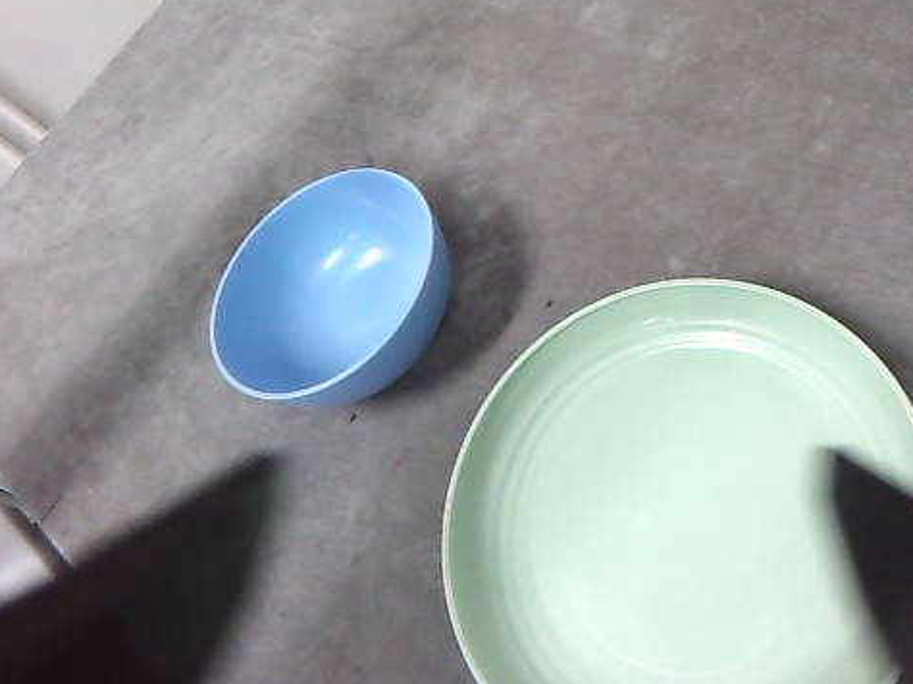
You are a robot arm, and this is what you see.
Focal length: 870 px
Since the bowl located at (328, 286) won't move, the plate located at (690, 505) must go to the left in the image to meet it.
the on-screen vertical direction for getting the plate located at (690, 505) to the bowl located at (328, 286) is up
